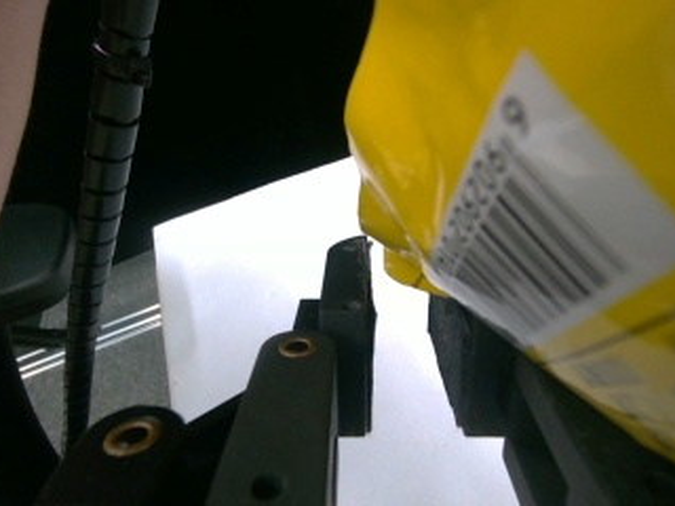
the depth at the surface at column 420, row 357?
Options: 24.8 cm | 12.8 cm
24.8 cm
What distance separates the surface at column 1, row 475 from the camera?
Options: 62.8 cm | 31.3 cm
31.3 cm
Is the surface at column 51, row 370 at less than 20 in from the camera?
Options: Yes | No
No
